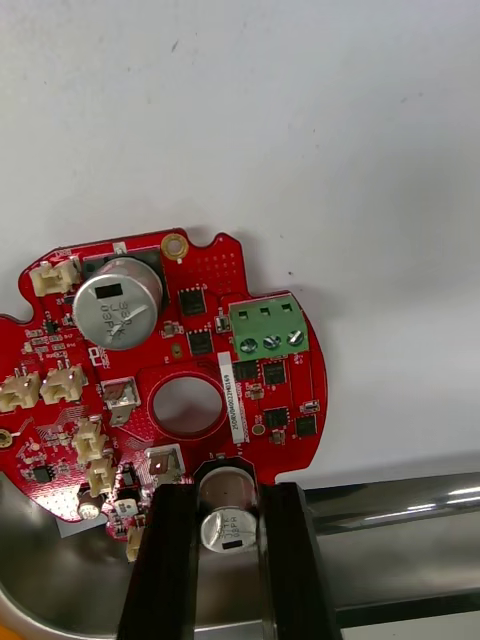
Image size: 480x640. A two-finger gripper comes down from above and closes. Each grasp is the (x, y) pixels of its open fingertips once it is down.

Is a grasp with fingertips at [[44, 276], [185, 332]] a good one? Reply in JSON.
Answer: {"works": true}

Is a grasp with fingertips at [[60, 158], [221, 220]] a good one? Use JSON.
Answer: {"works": false, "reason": "misses"}

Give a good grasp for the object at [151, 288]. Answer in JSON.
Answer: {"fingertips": [[36, 261], [198, 330]]}

